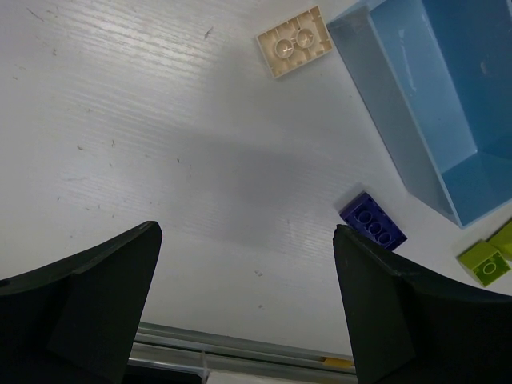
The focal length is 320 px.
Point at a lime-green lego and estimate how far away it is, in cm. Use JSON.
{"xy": [484, 262], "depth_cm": 30.4}
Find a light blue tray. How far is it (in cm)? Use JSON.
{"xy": [429, 62], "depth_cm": 24.5}
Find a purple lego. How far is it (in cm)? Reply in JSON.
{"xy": [363, 215], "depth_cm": 28.3}
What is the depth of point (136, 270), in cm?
12.1
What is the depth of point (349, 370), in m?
0.369
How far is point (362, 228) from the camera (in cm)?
28.8
